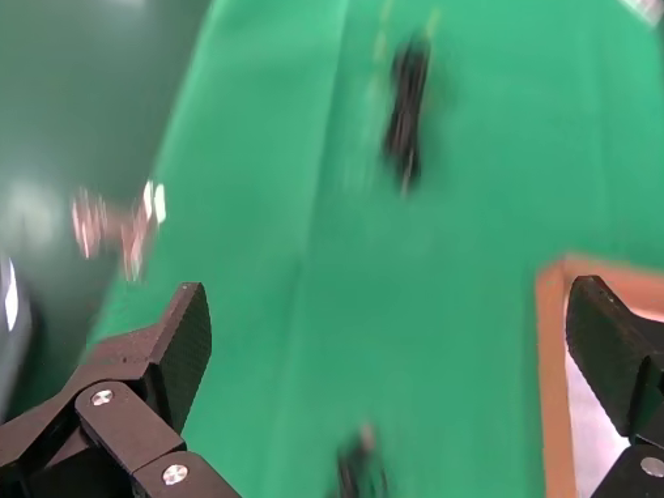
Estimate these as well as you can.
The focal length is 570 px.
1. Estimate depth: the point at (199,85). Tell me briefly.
The depth is 0.564 m.
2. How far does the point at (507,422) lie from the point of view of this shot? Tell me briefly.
Roughly 0.490 m.
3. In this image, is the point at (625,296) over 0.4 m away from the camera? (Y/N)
Y
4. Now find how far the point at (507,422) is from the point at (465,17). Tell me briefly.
My estimate is 0.479 m.
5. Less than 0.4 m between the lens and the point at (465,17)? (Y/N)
N
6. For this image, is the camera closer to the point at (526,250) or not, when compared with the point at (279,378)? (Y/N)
N
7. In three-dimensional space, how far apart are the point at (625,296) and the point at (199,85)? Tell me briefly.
Roughly 0.471 m.
